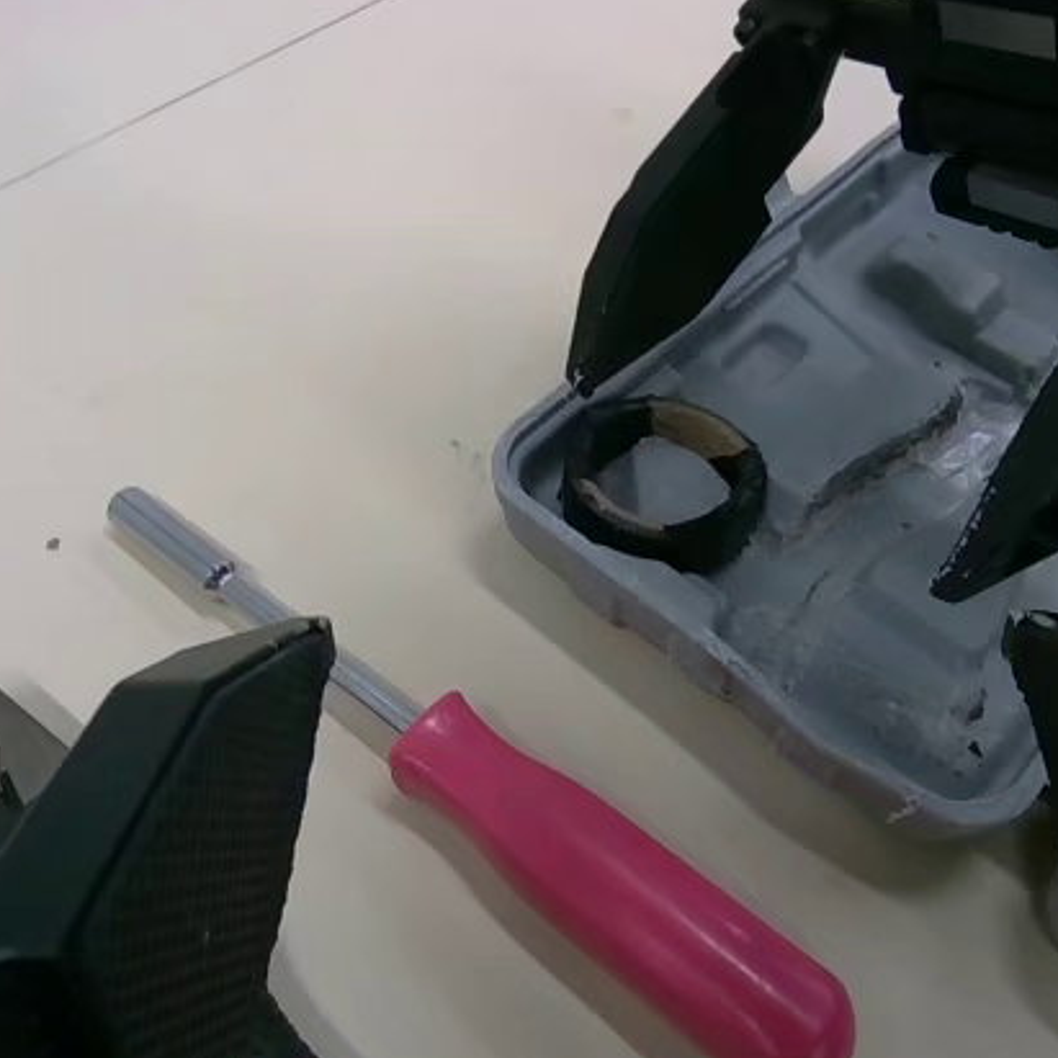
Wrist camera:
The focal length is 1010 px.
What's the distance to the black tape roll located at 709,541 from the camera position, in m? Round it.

0.20 m.

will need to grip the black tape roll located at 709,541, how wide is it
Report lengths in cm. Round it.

4 cm.

